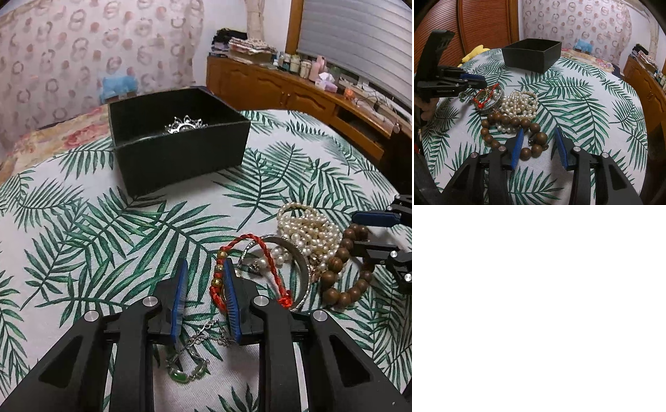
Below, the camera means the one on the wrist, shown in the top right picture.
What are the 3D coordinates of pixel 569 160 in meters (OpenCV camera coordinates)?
(0.023, 0.042, 0.064)

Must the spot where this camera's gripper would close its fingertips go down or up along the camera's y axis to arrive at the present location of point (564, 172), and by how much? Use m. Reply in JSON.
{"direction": "down", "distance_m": 0.042}

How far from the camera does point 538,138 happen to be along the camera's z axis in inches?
4.31

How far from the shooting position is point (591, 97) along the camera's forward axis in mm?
170

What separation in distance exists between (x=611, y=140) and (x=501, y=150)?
153 millimetres

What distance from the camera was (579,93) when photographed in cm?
17.9

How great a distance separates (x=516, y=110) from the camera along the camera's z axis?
13.9 cm

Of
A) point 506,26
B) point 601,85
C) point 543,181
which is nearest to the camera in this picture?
point 543,181

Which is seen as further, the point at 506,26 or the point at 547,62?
the point at 506,26

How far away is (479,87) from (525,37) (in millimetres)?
2390

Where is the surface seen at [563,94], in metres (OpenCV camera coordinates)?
(0.043, -0.021, 0.175)

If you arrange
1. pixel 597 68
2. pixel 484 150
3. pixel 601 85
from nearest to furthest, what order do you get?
1. pixel 484 150
2. pixel 601 85
3. pixel 597 68

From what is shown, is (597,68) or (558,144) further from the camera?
(597,68)

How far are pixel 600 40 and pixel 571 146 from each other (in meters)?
2.098

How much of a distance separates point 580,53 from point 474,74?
4.385ft

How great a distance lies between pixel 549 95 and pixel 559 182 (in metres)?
0.139

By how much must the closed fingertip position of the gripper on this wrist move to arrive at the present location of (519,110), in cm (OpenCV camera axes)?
(-3.0, -3.0, 1.0)

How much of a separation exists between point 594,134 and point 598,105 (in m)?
0.063

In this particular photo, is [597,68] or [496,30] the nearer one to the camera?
[597,68]

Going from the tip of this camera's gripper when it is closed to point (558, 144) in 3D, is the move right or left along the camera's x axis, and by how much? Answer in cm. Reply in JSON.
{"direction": "right", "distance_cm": 1.9}

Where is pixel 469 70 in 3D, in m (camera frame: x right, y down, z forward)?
(-0.250, -0.129, 0.265)

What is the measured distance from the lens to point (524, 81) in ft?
0.665

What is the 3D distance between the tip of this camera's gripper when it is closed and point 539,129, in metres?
0.012

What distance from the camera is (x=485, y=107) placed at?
0.501 ft

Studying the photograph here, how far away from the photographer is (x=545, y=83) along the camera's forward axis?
197mm

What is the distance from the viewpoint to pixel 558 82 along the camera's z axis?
19.9cm

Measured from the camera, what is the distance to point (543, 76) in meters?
0.212
